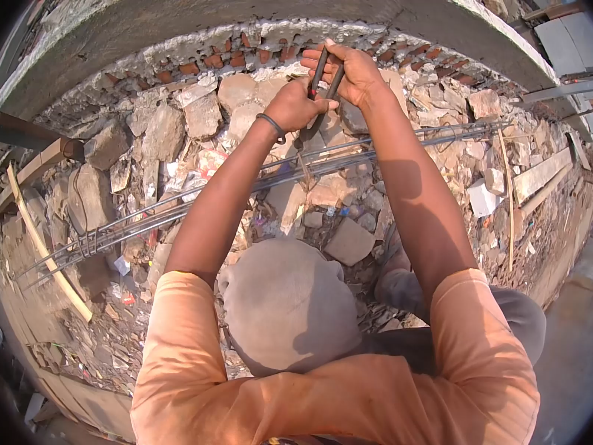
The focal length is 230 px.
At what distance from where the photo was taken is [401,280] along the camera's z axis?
0.450 meters

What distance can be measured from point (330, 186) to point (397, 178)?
0.966 ft

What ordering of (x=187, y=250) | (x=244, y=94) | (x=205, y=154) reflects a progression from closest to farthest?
(x=187, y=250) < (x=244, y=94) < (x=205, y=154)

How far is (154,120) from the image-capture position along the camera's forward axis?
457mm

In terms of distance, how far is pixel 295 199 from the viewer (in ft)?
1.789

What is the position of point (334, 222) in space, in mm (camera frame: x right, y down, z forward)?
(98, 1, 587)

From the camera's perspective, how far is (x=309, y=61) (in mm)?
331

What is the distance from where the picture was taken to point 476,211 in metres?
0.601

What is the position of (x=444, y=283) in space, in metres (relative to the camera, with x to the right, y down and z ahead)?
(0.161, 0.068, 0.204)

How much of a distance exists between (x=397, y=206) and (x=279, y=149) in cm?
34.1

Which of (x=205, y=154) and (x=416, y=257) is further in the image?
(x=205, y=154)

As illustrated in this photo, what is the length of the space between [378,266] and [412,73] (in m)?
0.604

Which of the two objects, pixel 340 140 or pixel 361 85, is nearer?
pixel 361 85

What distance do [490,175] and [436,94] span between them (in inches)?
12.31

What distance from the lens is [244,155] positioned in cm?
28.2

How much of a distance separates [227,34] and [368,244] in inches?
23.35

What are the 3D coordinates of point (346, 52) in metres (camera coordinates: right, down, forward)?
(0.070, -0.243, 0.254)

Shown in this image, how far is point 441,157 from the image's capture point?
58.0 centimetres

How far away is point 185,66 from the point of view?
0.407m

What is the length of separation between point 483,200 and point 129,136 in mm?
1101

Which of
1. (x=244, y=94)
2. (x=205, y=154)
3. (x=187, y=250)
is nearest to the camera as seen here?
(x=187, y=250)

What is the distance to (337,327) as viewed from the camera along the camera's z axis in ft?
0.727
